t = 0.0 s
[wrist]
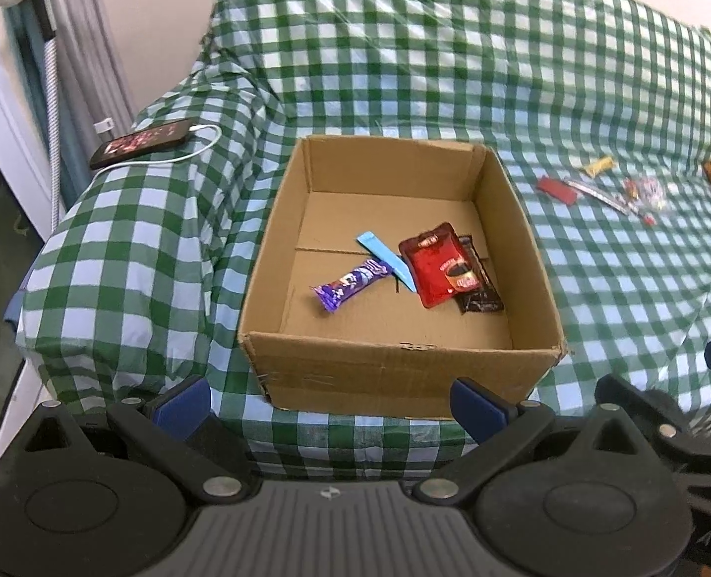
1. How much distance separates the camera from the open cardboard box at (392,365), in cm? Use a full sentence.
Along the camera's viewing axis, the open cardboard box at (392,365) is 29.9 centimetres out.
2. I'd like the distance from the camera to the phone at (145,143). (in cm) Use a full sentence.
From the viewpoint of this photo, the phone at (145,143) is 43.4 centimetres away.
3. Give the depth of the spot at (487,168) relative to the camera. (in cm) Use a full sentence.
From where the picture was taken, the spot at (487,168) is about 50.2 centimetres away.
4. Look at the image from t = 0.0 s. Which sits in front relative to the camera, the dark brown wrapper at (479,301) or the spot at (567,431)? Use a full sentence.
Of the spot at (567,431) and the dark brown wrapper at (479,301), the one nearer the lens is the spot at (567,431).
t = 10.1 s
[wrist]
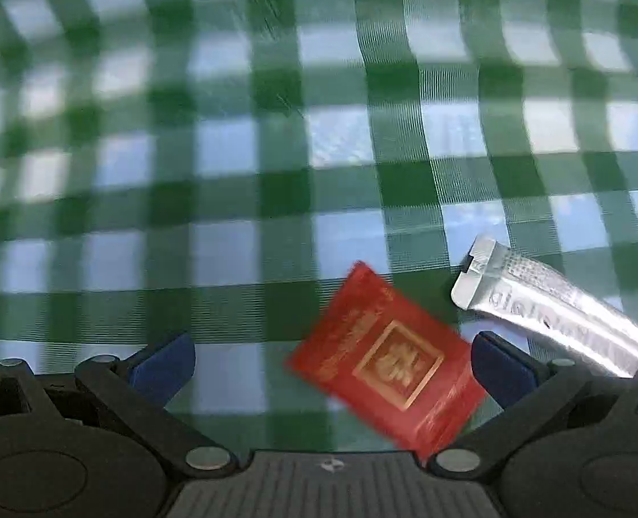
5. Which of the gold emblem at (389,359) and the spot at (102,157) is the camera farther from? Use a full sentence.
Between the gold emblem at (389,359) and the spot at (102,157), the one lying at greater depth is the spot at (102,157).
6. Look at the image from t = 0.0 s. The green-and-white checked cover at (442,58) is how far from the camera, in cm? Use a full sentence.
The z-distance from the camera to the green-and-white checked cover at (442,58) is 64.5 centimetres.
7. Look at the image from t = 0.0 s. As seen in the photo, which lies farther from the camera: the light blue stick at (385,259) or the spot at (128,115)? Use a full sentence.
Seen from the camera, of the light blue stick at (385,259) and the spot at (128,115) the further one is the spot at (128,115).
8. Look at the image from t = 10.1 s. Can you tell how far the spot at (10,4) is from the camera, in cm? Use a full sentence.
Looking through the camera, the spot at (10,4) is about 16.7 centimetres away.
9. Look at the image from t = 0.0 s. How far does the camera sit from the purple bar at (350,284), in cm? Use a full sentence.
The camera sees the purple bar at (350,284) at a depth of 41.6 centimetres.
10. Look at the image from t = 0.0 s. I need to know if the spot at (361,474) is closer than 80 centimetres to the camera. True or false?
True.
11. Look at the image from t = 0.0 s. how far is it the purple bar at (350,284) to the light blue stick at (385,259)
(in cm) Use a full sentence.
The 3D distance between the purple bar at (350,284) and the light blue stick at (385,259) comes to 7.8 centimetres.
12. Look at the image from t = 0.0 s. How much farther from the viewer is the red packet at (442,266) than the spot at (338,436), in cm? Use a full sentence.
The distance from the camera to the red packet at (442,266) minus the distance to the spot at (338,436) comes out to 7.8 centimetres.
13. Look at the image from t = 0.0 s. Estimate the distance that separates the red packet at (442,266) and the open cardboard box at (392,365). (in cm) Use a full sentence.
The open cardboard box at (392,365) lies at a distance from the red packet at (442,266) of about 19.0 centimetres.
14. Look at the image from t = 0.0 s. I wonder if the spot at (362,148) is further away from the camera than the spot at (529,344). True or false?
True.
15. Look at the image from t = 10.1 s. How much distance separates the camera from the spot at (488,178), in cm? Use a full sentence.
Relative to the camera, the spot at (488,178) sits at a depth of 19.5 centimetres.
